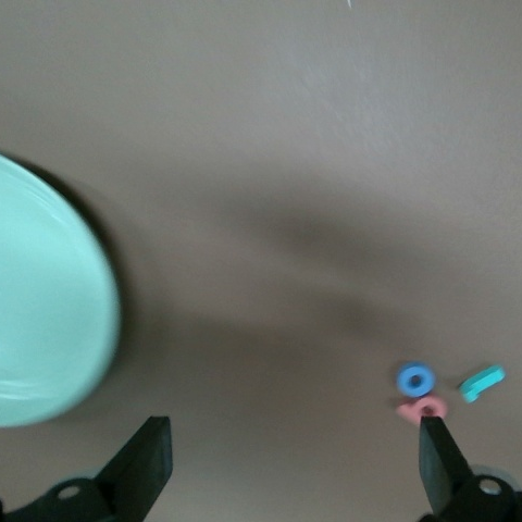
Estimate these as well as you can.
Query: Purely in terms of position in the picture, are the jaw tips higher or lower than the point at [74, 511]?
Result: The jaw tips are higher in the picture.
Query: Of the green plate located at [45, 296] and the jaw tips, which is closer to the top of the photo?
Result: The green plate located at [45, 296] is nearer the top of the photo than the jaw tips.
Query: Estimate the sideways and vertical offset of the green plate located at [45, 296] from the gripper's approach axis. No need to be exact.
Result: Move the gripper 19 centimetres left and 3 centimetres up.
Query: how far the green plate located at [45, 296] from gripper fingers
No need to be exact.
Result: Looks like 23 centimetres.
